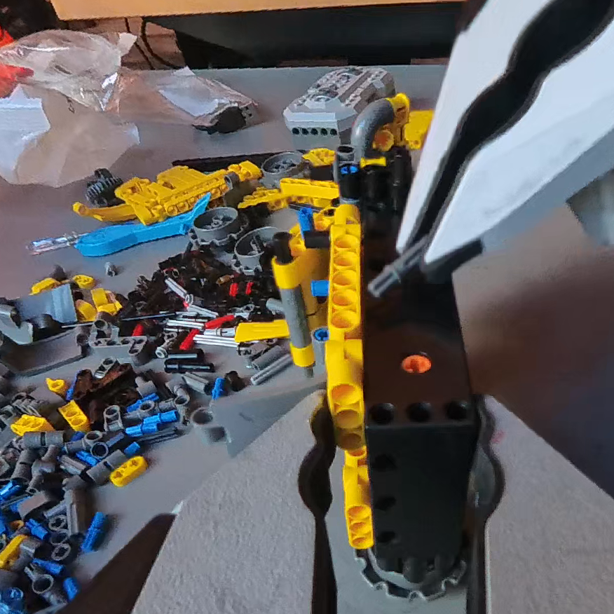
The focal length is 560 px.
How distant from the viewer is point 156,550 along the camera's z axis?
0.084 metres

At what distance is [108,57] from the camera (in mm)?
643

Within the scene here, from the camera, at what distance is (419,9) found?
0.640 meters

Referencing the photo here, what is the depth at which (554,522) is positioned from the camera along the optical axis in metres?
0.079

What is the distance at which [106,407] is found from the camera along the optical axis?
28.8 cm

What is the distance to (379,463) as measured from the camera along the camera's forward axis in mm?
123

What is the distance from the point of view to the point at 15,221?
0.510m

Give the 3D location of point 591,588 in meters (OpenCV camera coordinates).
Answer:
(0.040, 0.039, 0.066)

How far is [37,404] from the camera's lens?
11.18 inches

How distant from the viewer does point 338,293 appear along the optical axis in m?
0.144
